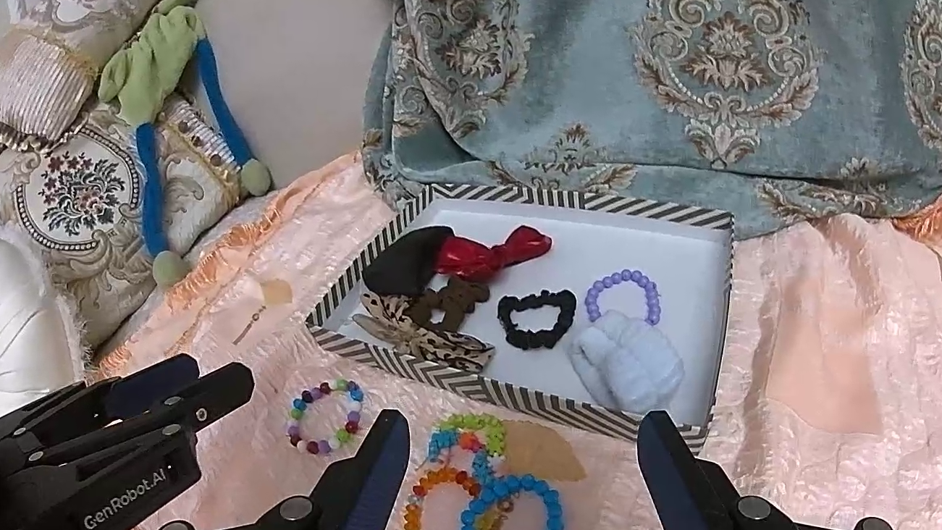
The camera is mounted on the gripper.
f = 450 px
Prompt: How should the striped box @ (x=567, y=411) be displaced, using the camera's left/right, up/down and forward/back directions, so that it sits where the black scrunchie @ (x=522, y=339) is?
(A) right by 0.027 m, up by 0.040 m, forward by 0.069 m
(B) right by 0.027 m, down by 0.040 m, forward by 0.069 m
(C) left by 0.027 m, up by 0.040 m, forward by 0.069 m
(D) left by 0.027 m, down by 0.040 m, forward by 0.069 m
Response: C

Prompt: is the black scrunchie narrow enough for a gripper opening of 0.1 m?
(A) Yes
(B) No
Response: A

